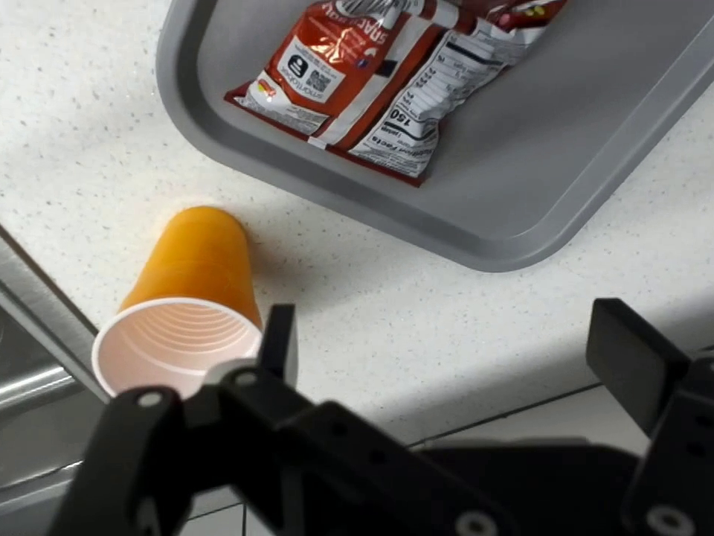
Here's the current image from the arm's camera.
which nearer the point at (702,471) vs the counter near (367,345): The point at (702,471).
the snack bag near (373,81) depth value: 27.8cm.
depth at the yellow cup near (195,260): 30.7cm.
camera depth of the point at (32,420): 48.7cm.
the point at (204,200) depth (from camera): 36.9cm.
